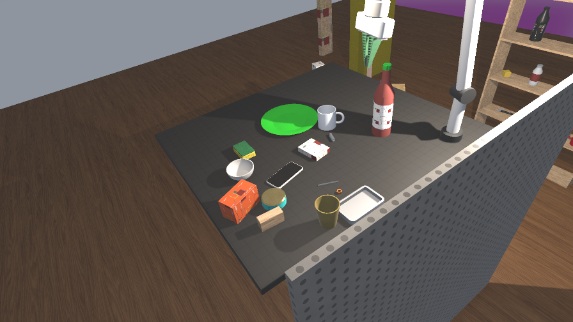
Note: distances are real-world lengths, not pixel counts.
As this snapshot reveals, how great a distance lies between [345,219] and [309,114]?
2.117ft

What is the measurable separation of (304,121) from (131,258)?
5.007 feet

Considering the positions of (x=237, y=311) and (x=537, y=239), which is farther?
(x=537, y=239)

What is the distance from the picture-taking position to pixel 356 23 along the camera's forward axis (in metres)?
0.97

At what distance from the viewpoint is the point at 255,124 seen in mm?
1516

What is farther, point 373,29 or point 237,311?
point 237,311

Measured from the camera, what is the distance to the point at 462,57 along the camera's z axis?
1060mm

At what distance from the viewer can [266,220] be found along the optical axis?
100.3cm

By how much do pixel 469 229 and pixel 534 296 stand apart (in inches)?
44.93

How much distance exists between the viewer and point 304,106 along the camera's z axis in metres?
1.56

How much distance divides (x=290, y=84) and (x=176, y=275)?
1.35 m

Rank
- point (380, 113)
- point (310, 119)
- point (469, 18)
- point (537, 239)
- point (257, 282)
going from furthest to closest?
point (537, 239) > point (310, 119) > point (380, 113) > point (469, 18) > point (257, 282)

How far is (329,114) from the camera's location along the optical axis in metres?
1.36

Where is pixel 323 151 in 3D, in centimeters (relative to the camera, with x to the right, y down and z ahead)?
(14.5, -3.7, 126.8)

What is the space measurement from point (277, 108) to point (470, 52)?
0.84m

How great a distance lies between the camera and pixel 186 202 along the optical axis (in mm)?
2474

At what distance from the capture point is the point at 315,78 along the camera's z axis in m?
1.83

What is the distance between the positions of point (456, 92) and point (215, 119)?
3.493 feet

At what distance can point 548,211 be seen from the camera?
2.05 metres

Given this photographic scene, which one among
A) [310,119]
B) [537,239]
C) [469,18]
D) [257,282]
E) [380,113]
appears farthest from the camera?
[537,239]

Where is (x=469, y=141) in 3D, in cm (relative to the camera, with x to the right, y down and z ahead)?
(71.6, -7.6, 125.3)

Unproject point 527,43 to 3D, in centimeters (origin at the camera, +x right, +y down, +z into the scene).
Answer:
(153.4, -75.0, 203.5)
